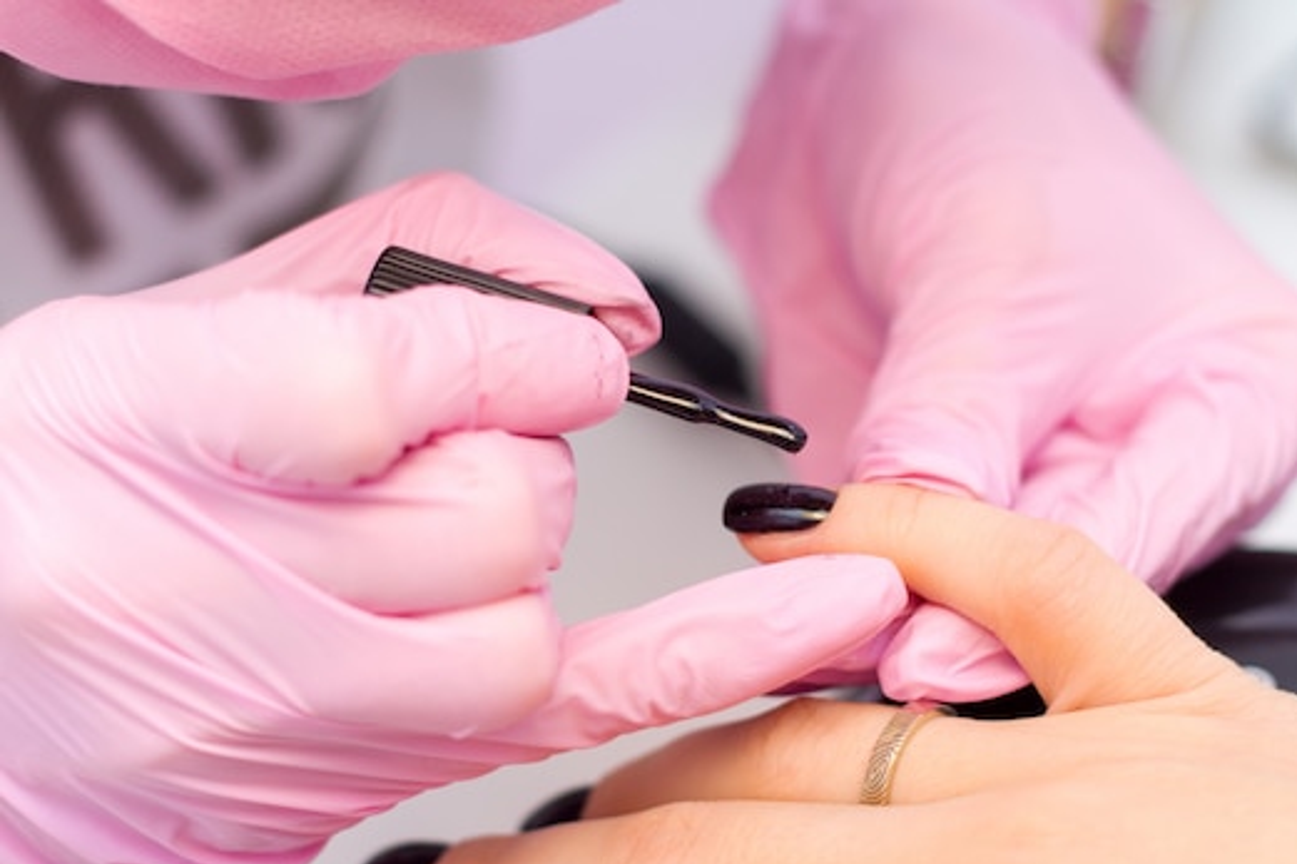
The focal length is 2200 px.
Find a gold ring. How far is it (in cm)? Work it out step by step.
Location: (894, 748)
Edge pixels: (862, 802), (924, 700)
Span in the image = sqrt((924 - 862)^2 + (802 - 700)^2) = 119 px
Real span: about 1.7 cm
Depth = focal length * real span / span in the image = 2200 * 1.7 / 119 = 31.4 cm
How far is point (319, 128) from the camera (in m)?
0.421
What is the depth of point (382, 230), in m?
0.318
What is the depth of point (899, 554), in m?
0.312
